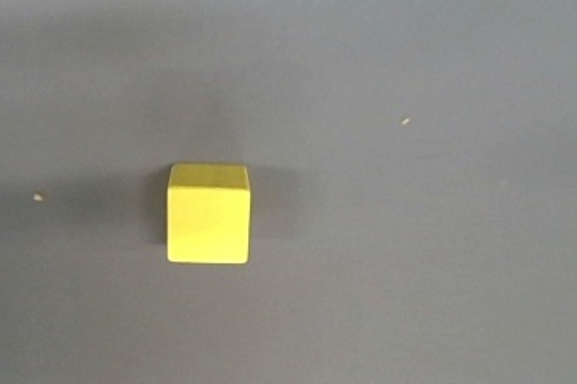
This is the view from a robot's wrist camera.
The camera depth at the bright yellow block is 15.0 in.
In reality, the bright yellow block is 1.9 in wide.
